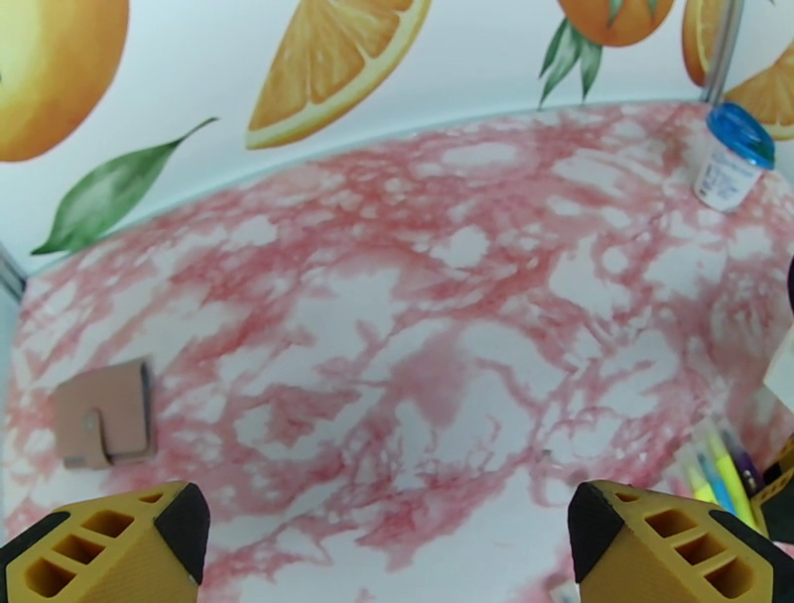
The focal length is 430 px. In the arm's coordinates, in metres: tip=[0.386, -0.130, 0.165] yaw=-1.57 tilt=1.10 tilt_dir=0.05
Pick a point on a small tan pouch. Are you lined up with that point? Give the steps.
Small tan pouch: pixel (103, 405)
Where the gripper would land if lowered straight down: (415, 544)
Gap right in the picture ≈ -0.234 m
Gap up in the picture ≈ 0.076 m
Picture right, in the arm's axes = (cos(yaw), sin(yaw)) = (cos(-1.57), sin(-1.57)) = (0.001, -1.000)
Picture up, in the arm's axes = (-sin(yaw), cos(yaw)) = (1.000, 0.001)
Move = gap right × picture right + gap up × picture up = -0.234 × (0.001, -1.000) + 0.076 × (1.000, 0.001) = (0.076, 0.234) m
New position = tip + move = (0.386, -0.130) + (0.076, 0.234) = (0.462, 0.104) m
Distance to move = √(0.076² + 0.234²) = 0.246 m
Lined up (within 0.02 m)? 0.246 ≥ 0.02, so no
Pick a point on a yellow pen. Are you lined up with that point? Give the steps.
Yellow pen: pixel (707, 429)
Where the gripper would land if lowered straight down: (415, 544)
Gap right in the picture ≈ 0.223 m
Gap up in the picture ≈ 0.047 m
Picture right, in the arm's axes = (cos(yaw), sin(yaw)) = (cos(-1.57), sin(-1.57)) = (0.001, -1.000)
Picture up, in the arm's axes = (-sin(yaw), cos(yaw)) = (1.000, 0.001)
Move = gap right × picture right + gap up × picture up = 0.223 × (0.001, -1.000) + 0.047 × (1.000, 0.001) = (0.047, -0.223) m
New position = tip + move = (0.386, -0.130) + (0.047, -0.223) = (0.433, -0.353) m
Distance to move = √(0.047² + (-0.223)²) = 0.228 m
Lined up (within 0.02 m)? 0.228 ≥ 0.02, so no
